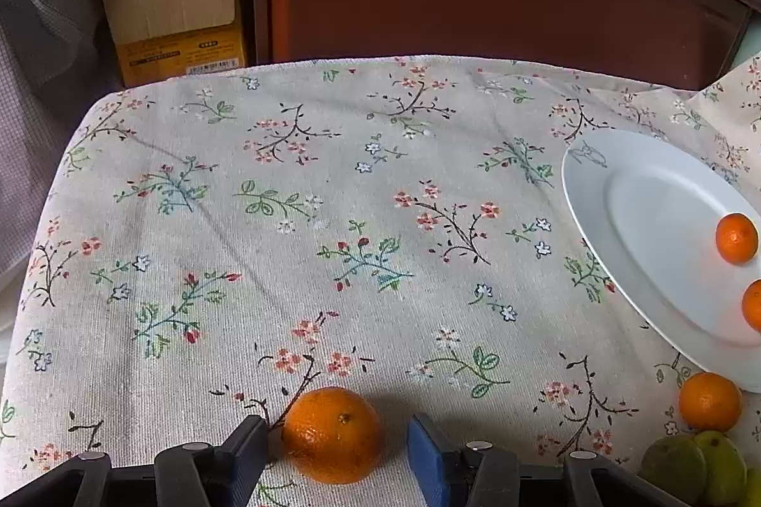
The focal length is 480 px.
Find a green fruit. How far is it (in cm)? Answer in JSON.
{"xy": [674, 465], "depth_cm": 13.9}
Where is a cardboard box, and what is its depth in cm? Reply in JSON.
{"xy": [174, 18], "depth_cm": 35.6}
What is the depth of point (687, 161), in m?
0.272
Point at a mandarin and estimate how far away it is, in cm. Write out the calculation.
Position in the image: (333, 435)
Edge pixels: (282, 435), (383, 435)
Size in the image = 383 - 282 = 101 px
Physical size: about 3.1 cm
Distance from the camera = focal length * physical size / size in the image = 480 * 3.1 / 101 = 14.7 cm
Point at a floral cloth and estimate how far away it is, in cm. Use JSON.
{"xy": [249, 240], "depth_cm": 22.0}
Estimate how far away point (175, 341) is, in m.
0.186
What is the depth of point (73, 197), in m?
0.227
